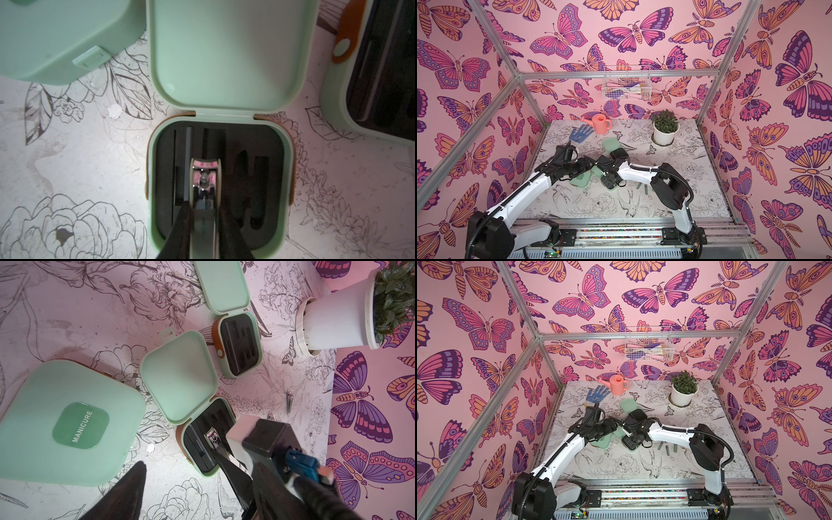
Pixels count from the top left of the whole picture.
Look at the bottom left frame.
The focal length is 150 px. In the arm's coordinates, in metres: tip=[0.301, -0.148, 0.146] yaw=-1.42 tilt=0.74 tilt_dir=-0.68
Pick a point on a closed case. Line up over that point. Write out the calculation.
Closed case: pixel (67, 422)
Going straight down, the gripper lands at: (148, 426)
Error right in the picture ≈ -0.082 m
Error up in the picture ≈ 0.021 m
Picture right, in the arm's axes = (cos(yaw), sin(yaw)) = (cos(-1.42), sin(-1.42)) = (0.150, -0.989)
Picture up, in the arm's axes = (-sin(yaw), cos(yaw)) = (0.989, 0.150)
Move = error right × picture right + error up × picture up = -0.082 × (0.150, -0.989) + 0.021 × (0.989, 0.150) = (0.008, 0.084) m
Goal = tip + move = (0.301, -0.148) + (0.008, 0.084) = (0.309, -0.064) m
Length of the move = √(0.008² + 0.084²) = 0.084 m
Lined up before the move (within 0.02 m)? 0.084 ≥ 0.02, so no
